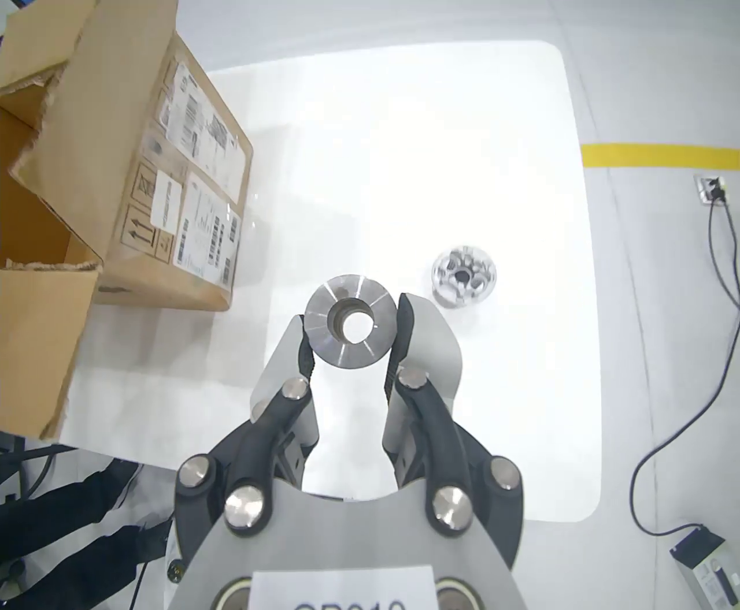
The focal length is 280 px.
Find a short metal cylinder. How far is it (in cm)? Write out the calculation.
Position in the image: (340, 297)
Endpoints: (350, 274), (350, 368)
Apparent size = 368 - 274 = 94 px
True size ≈ 3.7 cm
Distance from the camera = focal length × true size / apparent size = 280 × 3.7 / 94 = 11.0 cm
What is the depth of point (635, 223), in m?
0.828
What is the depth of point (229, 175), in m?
0.340
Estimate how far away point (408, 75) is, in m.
0.381
